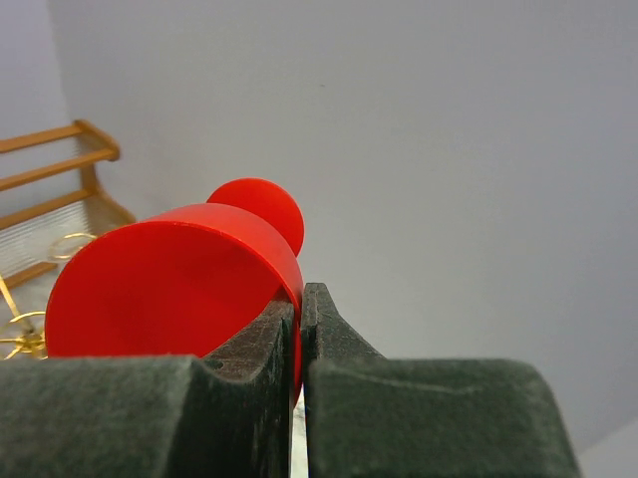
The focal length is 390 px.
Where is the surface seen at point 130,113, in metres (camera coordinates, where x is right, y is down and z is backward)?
(-0.378, -0.254, -0.772)

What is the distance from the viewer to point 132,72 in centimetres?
71.7

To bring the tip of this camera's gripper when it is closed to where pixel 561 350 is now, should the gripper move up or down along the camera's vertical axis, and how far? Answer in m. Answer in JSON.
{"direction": "down", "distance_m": 0.145}

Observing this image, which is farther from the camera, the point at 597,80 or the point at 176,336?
the point at 597,80

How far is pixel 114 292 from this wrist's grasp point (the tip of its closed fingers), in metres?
0.07

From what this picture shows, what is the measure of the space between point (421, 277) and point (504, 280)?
0.12m

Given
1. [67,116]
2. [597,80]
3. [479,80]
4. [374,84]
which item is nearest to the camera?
[597,80]

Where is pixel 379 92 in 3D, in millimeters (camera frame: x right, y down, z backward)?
(79, -202, -530)

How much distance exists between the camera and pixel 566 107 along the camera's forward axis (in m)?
0.44

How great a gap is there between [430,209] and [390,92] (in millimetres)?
175

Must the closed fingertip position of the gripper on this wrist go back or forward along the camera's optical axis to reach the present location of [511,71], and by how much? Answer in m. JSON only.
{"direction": "forward", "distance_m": 0.298}

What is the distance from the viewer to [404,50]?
0.49 meters

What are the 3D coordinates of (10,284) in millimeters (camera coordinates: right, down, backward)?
(-453, 63, -566)

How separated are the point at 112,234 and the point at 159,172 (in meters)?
0.74

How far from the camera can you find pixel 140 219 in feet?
3.03

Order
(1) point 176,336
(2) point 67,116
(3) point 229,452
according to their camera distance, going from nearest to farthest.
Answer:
1. (3) point 229,452
2. (1) point 176,336
3. (2) point 67,116

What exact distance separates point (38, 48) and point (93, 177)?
28.0 centimetres

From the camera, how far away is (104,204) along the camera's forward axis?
731 mm

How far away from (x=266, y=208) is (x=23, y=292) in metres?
0.70

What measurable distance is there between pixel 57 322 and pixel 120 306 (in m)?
0.02

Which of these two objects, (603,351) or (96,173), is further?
(96,173)

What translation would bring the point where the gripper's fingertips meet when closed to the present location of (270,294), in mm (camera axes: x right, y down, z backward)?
(-15, 5, -23)

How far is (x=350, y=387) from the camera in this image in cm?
3.3

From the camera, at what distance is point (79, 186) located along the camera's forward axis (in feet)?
2.46

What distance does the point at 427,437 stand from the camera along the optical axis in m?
0.03

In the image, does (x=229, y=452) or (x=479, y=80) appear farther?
(x=479, y=80)

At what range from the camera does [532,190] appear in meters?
0.50
